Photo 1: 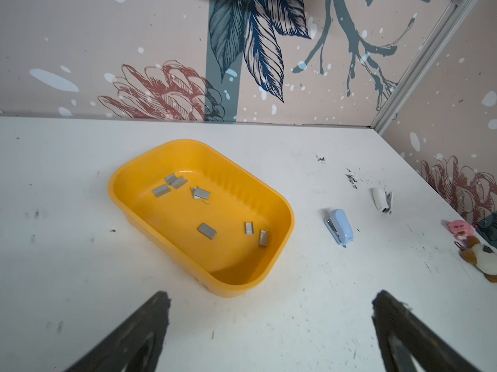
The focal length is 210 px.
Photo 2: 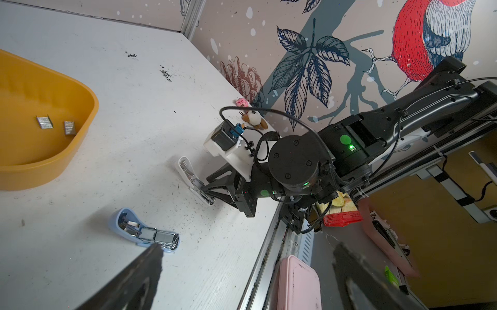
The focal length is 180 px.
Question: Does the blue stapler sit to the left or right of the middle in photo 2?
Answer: left

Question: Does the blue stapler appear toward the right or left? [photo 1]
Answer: right

